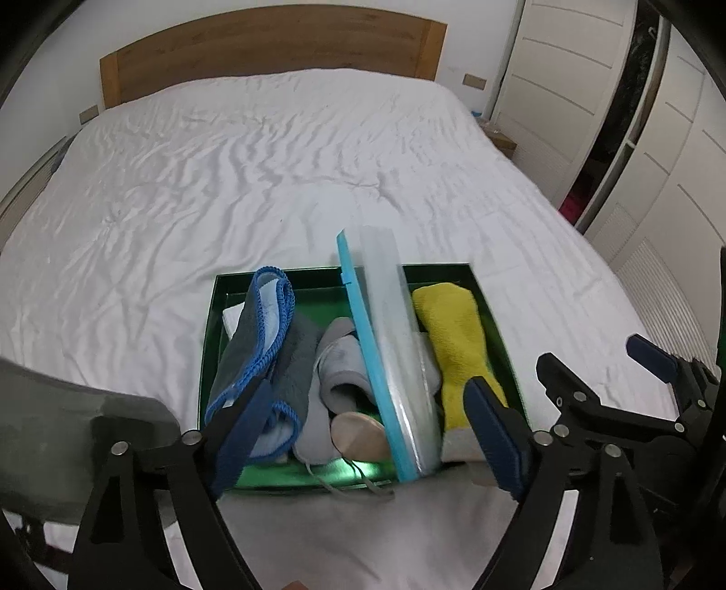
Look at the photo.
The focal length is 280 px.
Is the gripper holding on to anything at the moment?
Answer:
No, it doesn't appear to be holding anything.
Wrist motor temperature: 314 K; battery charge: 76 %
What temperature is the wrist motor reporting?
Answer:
314 K
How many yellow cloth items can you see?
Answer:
There is one yellow cloth item.
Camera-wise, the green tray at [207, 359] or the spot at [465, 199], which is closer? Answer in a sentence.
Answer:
In this photo, of the green tray at [207, 359] and the spot at [465, 199], the one closer to the camera is the green tray at [207, 359].
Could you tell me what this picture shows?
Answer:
A robot gripper is above a shiny green tray of cloth items and a clear plastic piece with a blue edge, on a bed with a white cover and a wooden headboard.
